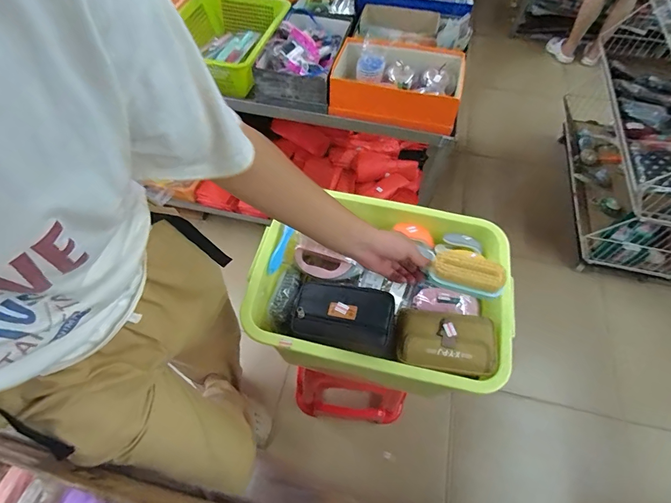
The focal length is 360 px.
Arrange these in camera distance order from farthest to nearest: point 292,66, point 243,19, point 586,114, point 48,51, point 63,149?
point 586,114
point 243,19
point 292,66
point 63,149
point 48,51

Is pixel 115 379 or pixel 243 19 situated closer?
pixel 115 379

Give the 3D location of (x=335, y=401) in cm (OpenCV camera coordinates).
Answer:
(-0.1, 47.4, 113.6)

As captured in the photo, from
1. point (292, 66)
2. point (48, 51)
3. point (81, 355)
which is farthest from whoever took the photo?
point (292, 66)

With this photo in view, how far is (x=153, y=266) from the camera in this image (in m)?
0.531

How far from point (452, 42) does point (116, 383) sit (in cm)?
113.2

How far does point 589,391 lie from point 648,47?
151.1 cm

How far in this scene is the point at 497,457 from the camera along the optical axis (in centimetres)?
117.9

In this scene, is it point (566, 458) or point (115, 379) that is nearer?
point (115, 379)

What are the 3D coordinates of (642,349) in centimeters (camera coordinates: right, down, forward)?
(113.6, 36.4, 133.5)

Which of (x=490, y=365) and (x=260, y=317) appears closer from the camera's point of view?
(x=490, y=365)

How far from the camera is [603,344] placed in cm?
136.9

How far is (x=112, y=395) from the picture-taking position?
0.493 m

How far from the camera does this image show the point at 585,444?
1.224 meters

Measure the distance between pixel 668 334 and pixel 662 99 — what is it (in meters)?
0.925

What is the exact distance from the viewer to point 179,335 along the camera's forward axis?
59.0 centimetres

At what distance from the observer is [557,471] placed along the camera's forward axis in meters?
1.129

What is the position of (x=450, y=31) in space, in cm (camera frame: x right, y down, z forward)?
(33.1, -63.1, 103.5)

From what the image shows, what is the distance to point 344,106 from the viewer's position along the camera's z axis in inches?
36.78

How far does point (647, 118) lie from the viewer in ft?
4.454

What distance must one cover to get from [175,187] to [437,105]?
1018 mm

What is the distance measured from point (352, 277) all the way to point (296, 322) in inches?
8.03

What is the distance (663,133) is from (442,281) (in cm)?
132.1
